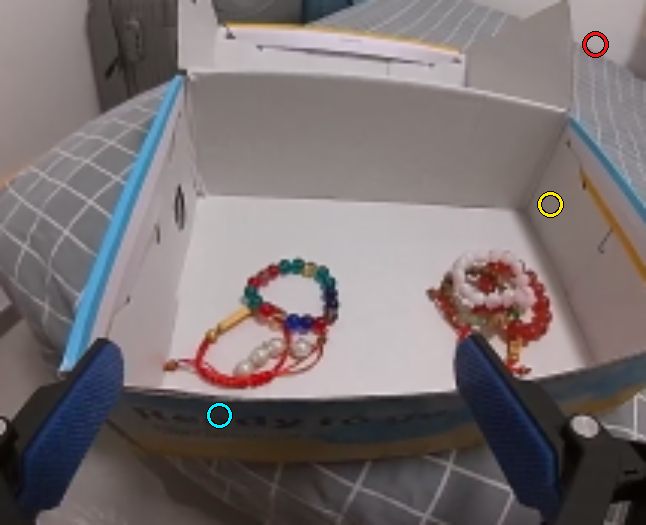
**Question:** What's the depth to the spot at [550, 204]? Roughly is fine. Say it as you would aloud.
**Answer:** Three hundred forty-eight millimetres.

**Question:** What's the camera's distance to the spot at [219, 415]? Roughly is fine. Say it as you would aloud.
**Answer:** One hundred forty-six millimetres.

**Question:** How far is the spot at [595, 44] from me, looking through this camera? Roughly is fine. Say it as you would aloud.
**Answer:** Nine hundred sixty-one millimetres.

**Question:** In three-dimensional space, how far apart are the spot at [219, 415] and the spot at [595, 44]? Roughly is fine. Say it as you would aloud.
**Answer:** One thousand four hundred thirty millimetres.

